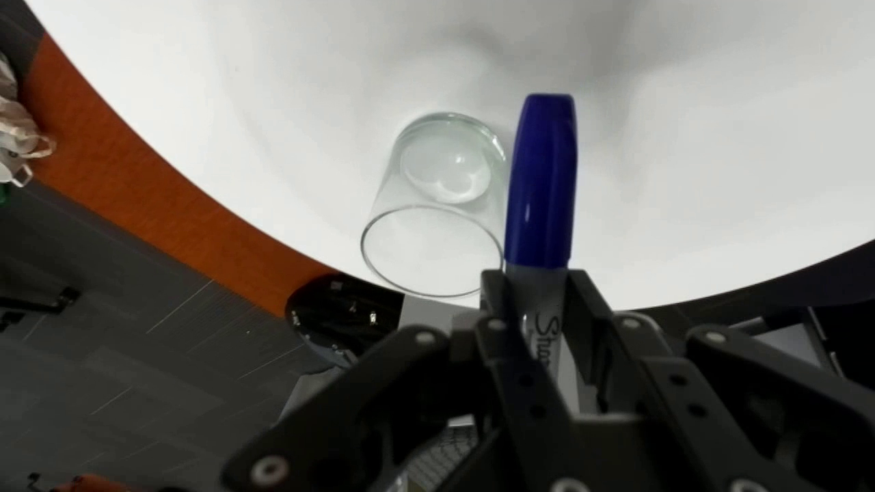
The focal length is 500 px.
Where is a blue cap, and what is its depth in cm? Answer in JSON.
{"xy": [539, 229], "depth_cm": 13.9}
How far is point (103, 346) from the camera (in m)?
2.292
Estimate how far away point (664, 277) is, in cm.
39.4
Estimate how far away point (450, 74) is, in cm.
28.8
